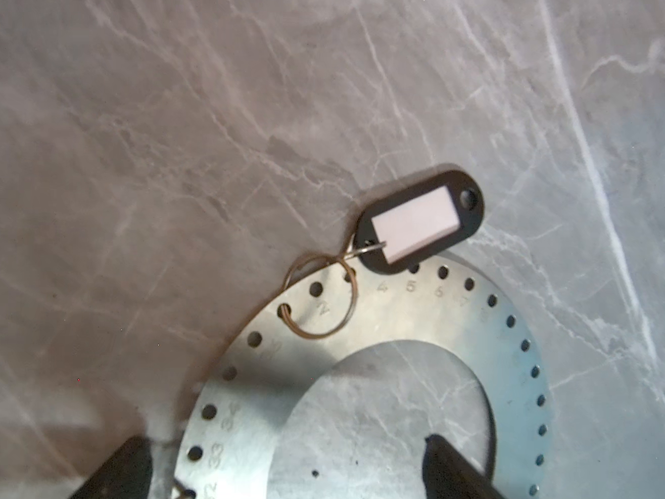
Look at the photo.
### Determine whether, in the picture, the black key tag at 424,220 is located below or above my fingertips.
above

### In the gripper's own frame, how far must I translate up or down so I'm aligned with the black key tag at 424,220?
up 1.9 in

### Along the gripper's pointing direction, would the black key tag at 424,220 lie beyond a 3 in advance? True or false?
false

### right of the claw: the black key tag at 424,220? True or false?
true

